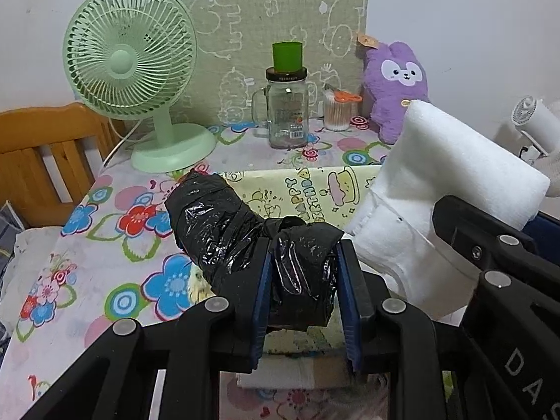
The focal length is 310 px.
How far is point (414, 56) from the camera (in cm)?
59.6
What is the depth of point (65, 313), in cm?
24.2
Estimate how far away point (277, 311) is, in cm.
10.7
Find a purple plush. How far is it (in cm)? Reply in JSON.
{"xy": [395, 79], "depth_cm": 55.7}
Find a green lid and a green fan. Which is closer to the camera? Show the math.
Green lid: pixel (288, 54), depth ≈ 48.3 cm
Green fan: pixel (130, 39), depth ≈ 34.2 cm
Depths: 34.2 < 48.3
Answer: green fan
